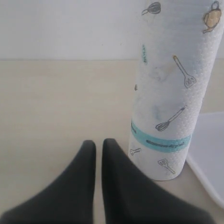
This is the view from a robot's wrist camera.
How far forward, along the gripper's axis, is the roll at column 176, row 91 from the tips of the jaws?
approx. 5.3 inches
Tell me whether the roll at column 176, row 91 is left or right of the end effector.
right
